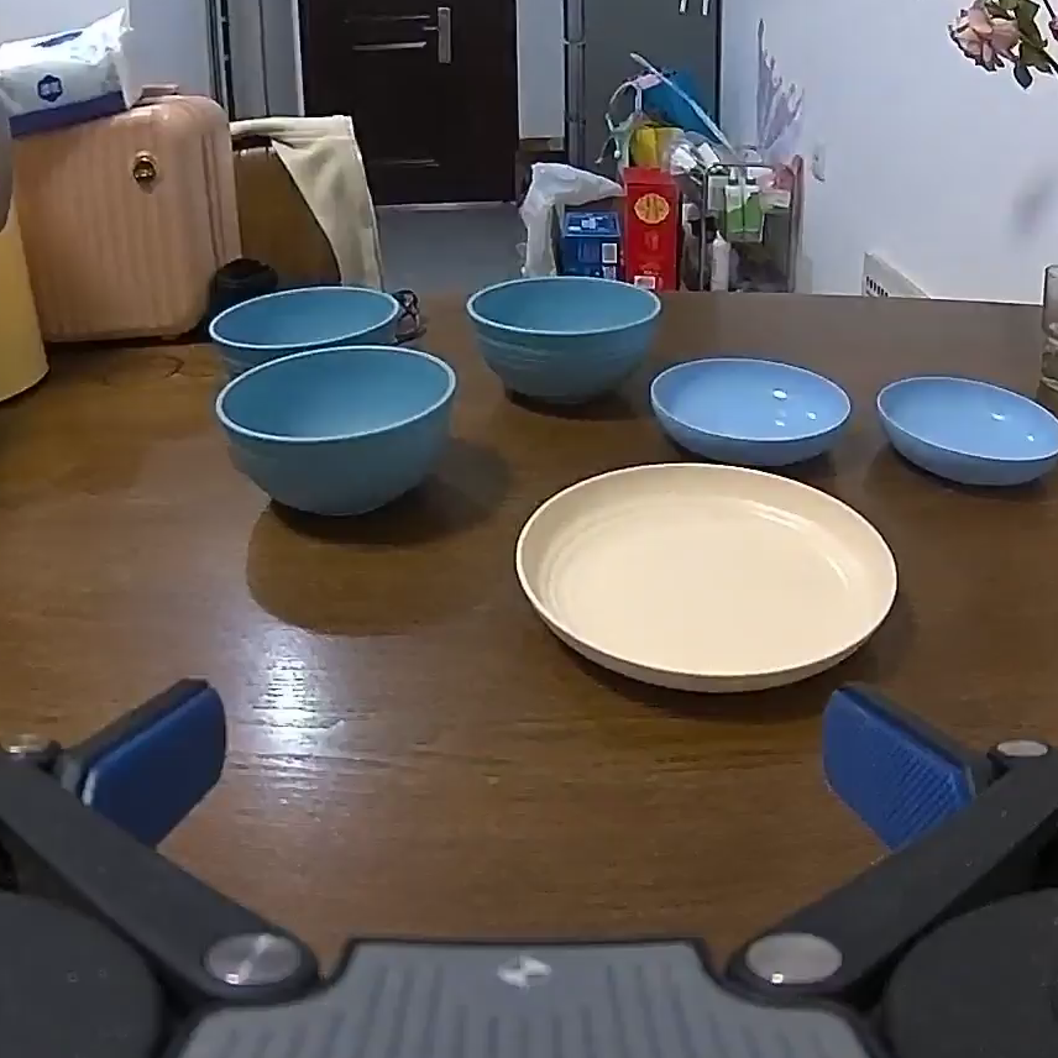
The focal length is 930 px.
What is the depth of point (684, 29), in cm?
304.0
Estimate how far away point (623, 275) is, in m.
2.27
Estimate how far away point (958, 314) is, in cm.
92.0
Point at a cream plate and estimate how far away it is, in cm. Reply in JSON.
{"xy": [706, 571], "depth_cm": 49.2}
